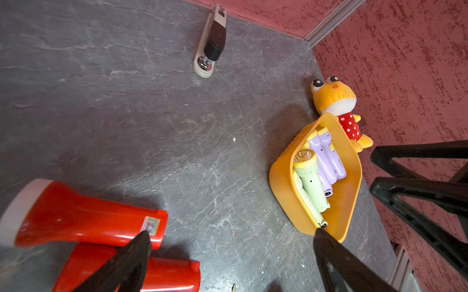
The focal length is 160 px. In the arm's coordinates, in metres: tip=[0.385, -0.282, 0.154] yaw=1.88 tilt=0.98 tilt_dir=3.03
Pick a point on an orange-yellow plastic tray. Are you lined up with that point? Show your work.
Orange-yellow plastic tray: pixel (337, 215)
Where the gripper would land if it went straight down: (173, 227)
Error right in the image ≈ 0.292 m
Error up in the image ≈ 0.014 m
Image right, in the arm's axes = (cos(yaw), sin(yaw)) = (cos(1.88), sin(1.88)) = (-0.304, 0.953)
Image up, in the arm's axes = (-sin(yaw), cos(yaw)) = (-0.953, -0.304)
Move = error right × image right + error up × image up = 0.292 × (-0.304, 0.953) + 0.014 × (-0.953, -0.304) = (-0.102, 0.274) m
Goal = tip + move = (0.385, -0.282) + (-0.102, 0.274) = (0.283, -0.008) m
Distance to move = √((-0.102)² + 0.274²) = 0.292 m
Lined up (within 0.02 m)? 0.292 ≥ 0.02, so no
